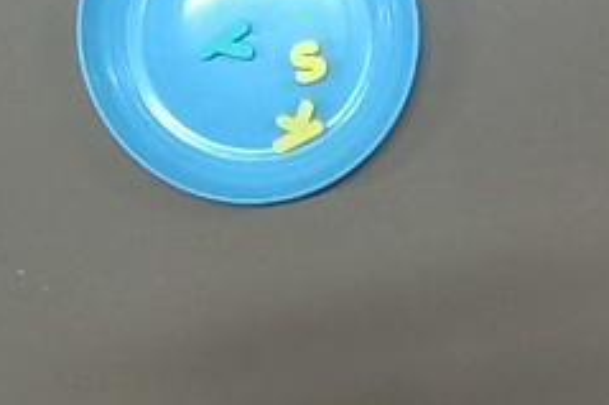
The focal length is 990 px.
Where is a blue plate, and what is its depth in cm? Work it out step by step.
Pixel: (154, 67)
Edge pixels: (77, 31), (419, 31)
Size in pixels = 419 - 77 = 342 px
Actual size ≈ 19.9 cm
Distance from the camera = focal length × actual size / size in pixels = 990 × 19.9 / 342 = 57.6 cm
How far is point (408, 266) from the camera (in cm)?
61.3
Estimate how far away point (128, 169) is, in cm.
60.6
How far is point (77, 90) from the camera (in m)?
0.601
